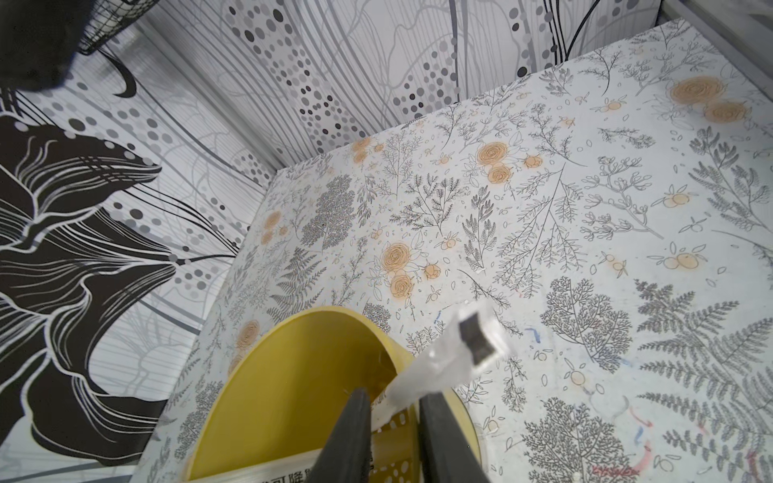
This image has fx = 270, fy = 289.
Question: Estimate how much forward motion is left before the fingertips draw even with the yellow cup.
Answer: 0.049 meters.

Question: Test item: indicate whether the yellow cup is located left or right of the gripper.
Answer: Left.

